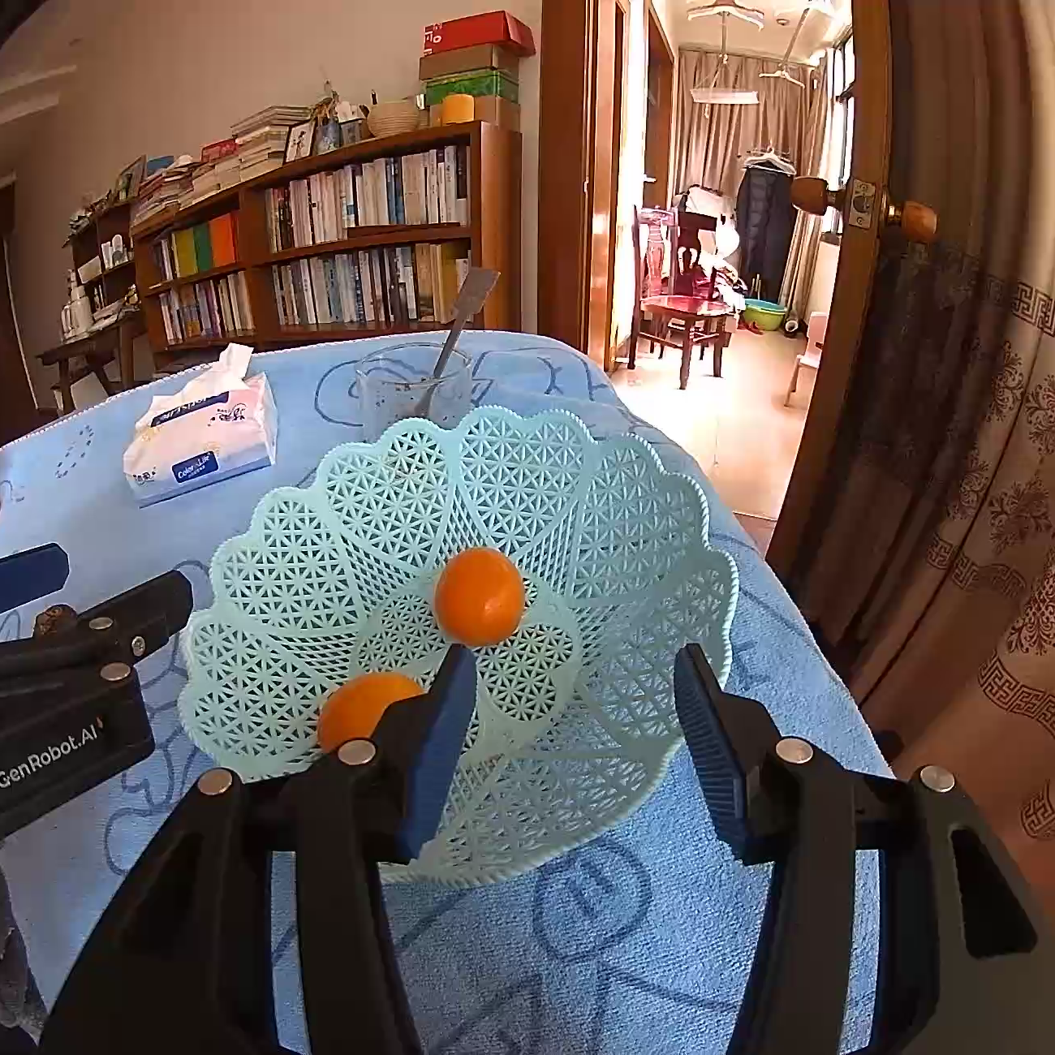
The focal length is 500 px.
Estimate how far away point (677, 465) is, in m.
0.298
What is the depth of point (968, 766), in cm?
46.2
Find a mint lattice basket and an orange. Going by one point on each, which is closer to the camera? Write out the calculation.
Mint lattice basket: at (330, 576), depth ≈ 22.4 cm
Orange: at (479, 599), depth ≈ 19.2 cm
Comparison: 19.2 < 22.4
Closer to the camera: orange
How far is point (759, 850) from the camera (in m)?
0.061
